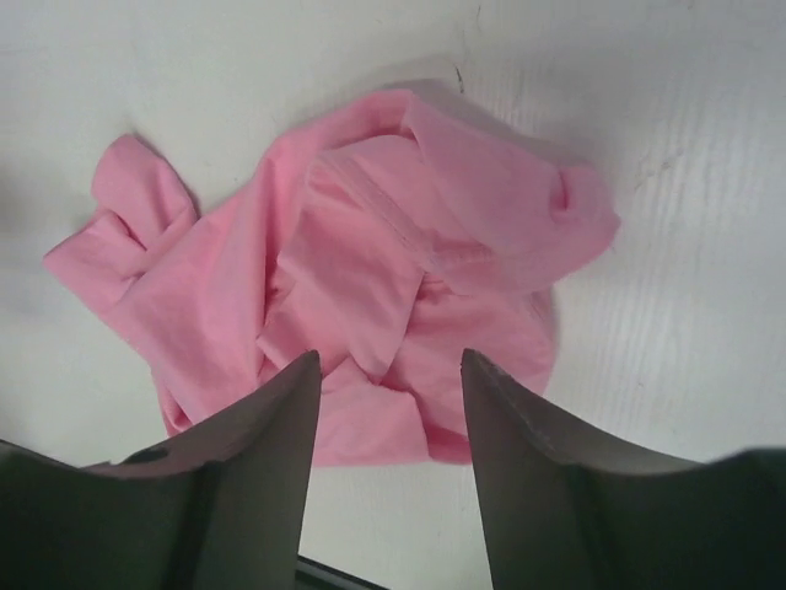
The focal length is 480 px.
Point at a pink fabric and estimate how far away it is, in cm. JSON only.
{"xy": [394, 239], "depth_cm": 27.5}
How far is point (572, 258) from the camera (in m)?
0.24
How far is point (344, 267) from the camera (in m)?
0.29
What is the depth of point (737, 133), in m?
0.21
